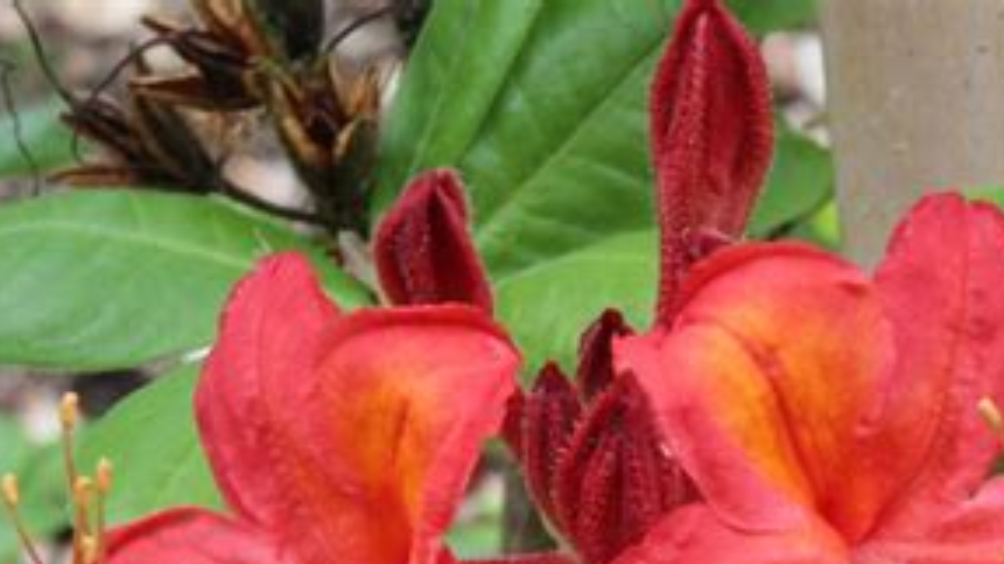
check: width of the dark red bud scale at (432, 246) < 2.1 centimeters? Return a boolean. True
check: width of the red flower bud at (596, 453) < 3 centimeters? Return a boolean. True
